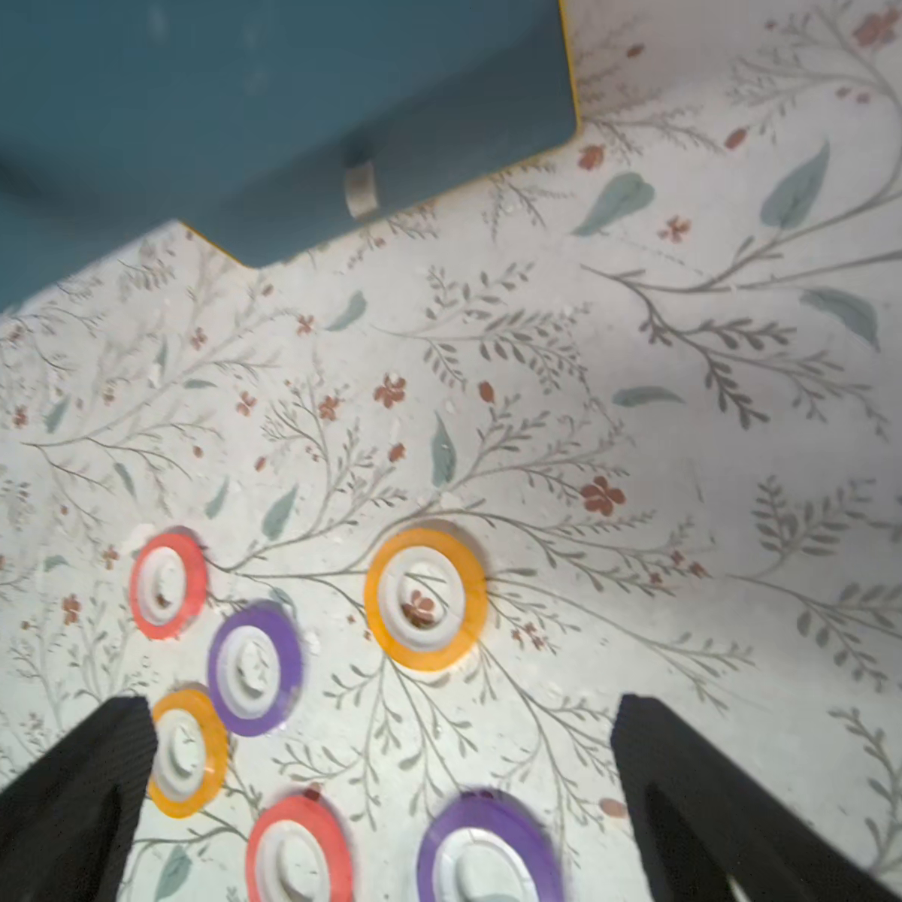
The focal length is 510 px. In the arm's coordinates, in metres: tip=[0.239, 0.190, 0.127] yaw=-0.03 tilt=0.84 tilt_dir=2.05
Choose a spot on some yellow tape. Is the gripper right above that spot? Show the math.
Yellow tape: at (435, 540)
Going straight down, the gripper lands at: (530, 653)
Error right in the image ~ -0.037 m
Error up in the image ~ 0.041 m
Image right, in the arm's axes = (cos(yaw), sin(yaw)) = (cos(-0.03), sin(-0.03)) = (1.000, -0.030)
Image up, in the arm's axes = (-sin(yaw), cos(yaw)) = (0.030, 1.000)
Move = error right * image right + error up * image up = -0.037 * (1.000, -0.030) + 0.041 * (0.030, 1.000) = (-0.036, 0.042) m
New position = tip + move = (0.239, 0.190) + (-0.036, 0.042) = (0.203, 0.232) m
Distance to move = sqrt((-0.036)**2 + 0.042**2) = 0.055 m
Lined up (within 0.02 m)? 0.055 >= 0.02, so no
